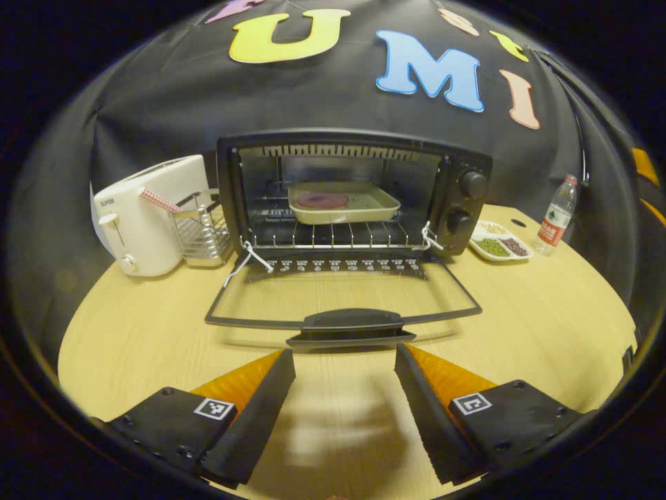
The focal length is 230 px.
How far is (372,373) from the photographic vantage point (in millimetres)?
179

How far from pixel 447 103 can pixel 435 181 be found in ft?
1.55

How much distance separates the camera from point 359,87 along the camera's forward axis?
1.392ft

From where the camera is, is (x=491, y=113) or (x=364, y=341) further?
(x=491, y=113)

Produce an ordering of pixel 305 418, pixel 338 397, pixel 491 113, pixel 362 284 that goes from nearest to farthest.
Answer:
pixel 305 418 < pixel 338 397 < pixel 362 284 < pixel 491 113

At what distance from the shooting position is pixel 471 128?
0.49 metres

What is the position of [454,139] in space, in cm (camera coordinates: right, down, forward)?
(35.5, -37.3, 51.0)

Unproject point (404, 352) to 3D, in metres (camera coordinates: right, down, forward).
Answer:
(0.047, 0.077, 0.127)

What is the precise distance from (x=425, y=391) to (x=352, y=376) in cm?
11.7

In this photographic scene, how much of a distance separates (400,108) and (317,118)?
226mm

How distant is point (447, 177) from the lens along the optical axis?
24.4cm

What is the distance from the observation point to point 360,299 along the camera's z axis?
0.27m

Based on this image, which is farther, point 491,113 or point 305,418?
point 491,113

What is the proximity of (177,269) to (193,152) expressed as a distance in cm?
39.2

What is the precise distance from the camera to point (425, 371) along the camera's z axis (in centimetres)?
9.8

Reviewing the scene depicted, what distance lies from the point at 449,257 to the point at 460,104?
1.820 ft

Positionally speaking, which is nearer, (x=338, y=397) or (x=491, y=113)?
(x=338, y=397)

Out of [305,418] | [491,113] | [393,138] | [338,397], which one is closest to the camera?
[305,418]

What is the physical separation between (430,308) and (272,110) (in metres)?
0.59

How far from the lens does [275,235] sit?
0.32 meters

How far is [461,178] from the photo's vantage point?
23.9 centimetres

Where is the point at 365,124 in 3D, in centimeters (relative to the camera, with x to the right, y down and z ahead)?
(8.3, -37.0, 48.7)

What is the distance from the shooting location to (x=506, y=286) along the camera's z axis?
0.28 meters
